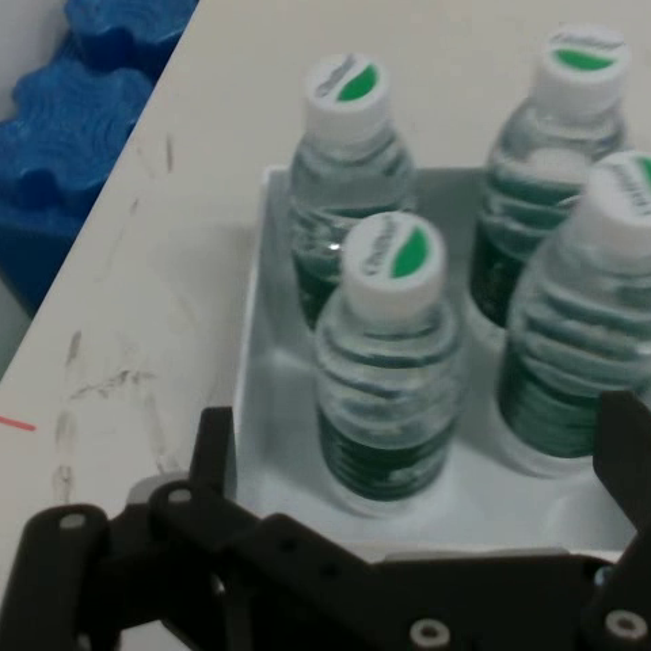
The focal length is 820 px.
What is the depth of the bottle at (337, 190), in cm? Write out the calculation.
Physical size ≈ 5.1 cm
Edges: (289, 193), (413, 186)
Apparent size = √((413 − 289)² + (193 − 186)²) = 124 px
Distance = focal length × physical size ÷ apparent size = 820 × 5.1 ÷ 124 = 33.7 cm
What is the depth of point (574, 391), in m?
0.32
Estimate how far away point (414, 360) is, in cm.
28.6
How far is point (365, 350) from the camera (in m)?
0.28
